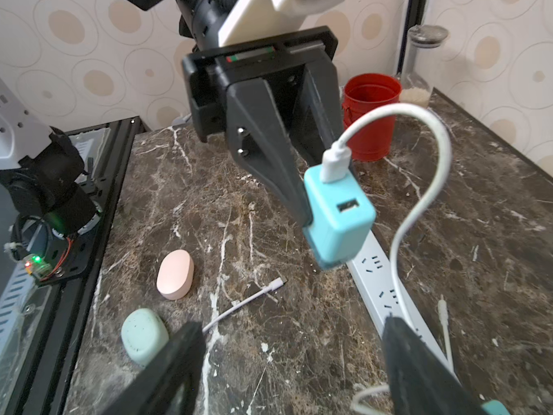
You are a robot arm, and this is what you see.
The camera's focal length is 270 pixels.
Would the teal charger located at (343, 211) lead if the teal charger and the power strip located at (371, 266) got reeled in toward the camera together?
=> yes
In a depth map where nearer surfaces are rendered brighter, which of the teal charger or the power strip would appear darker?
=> the power strip
